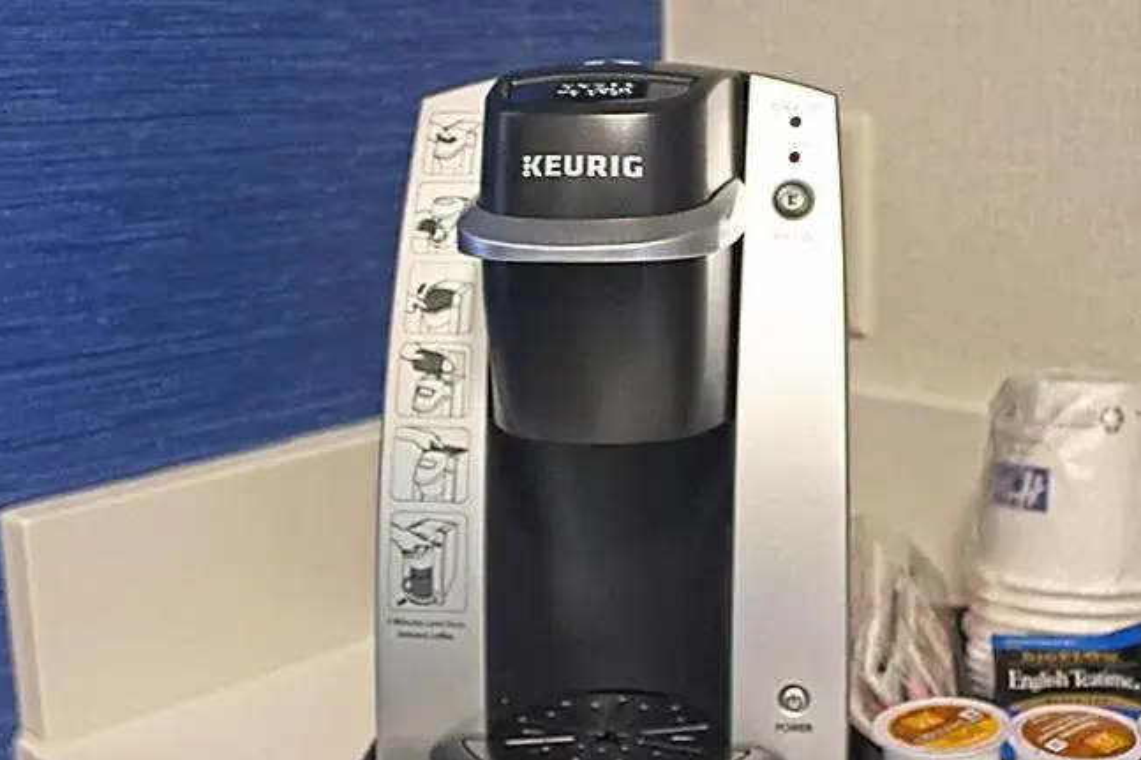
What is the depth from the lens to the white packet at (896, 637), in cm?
86.9
